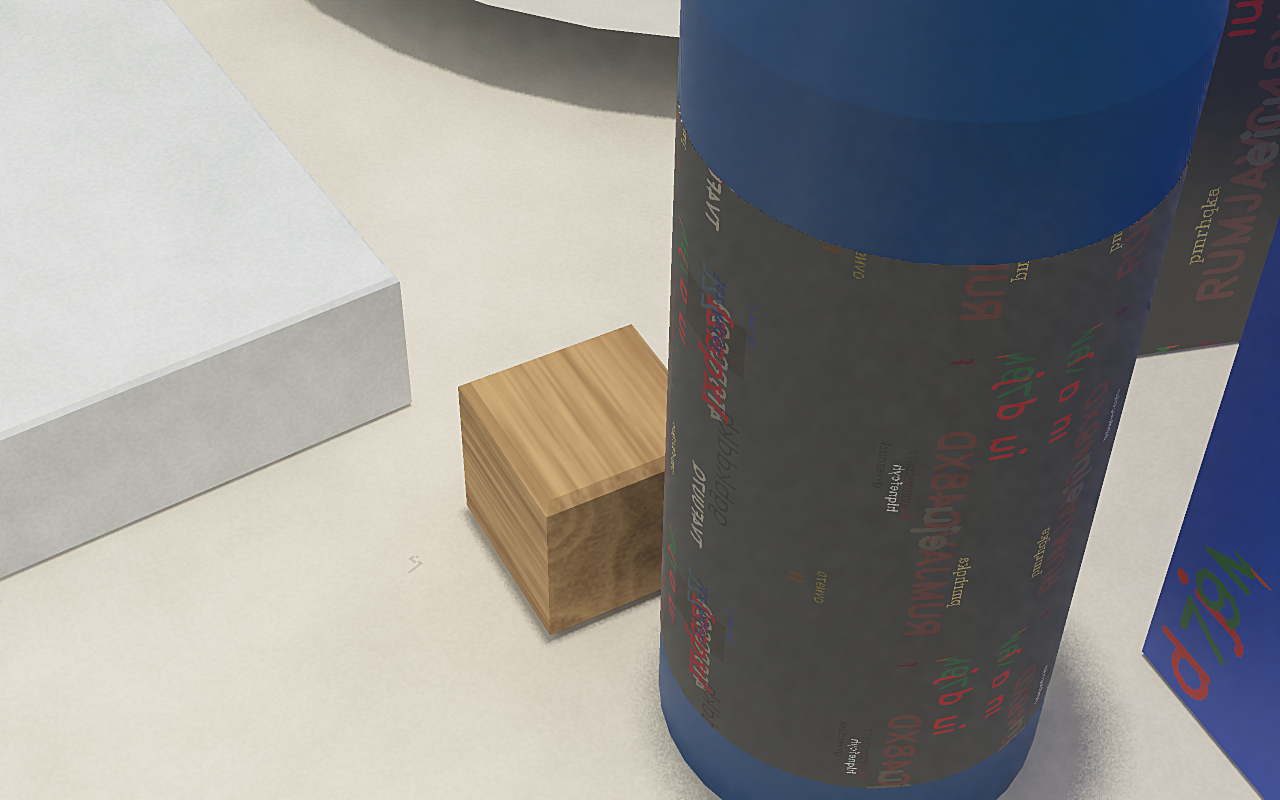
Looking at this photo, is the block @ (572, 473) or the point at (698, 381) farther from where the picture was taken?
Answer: block @ (572, 473)
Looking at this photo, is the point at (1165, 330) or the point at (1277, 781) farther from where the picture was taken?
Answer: point at (1165, 330)
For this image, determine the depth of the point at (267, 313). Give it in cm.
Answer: 30.6
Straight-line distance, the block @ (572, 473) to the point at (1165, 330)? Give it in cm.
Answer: 11.9
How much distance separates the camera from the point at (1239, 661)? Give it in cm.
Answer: 27.3
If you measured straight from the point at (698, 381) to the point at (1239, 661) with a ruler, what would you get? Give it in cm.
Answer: 9.7
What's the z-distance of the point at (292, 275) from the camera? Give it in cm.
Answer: 31.2
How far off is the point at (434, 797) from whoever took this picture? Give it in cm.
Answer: 27.7
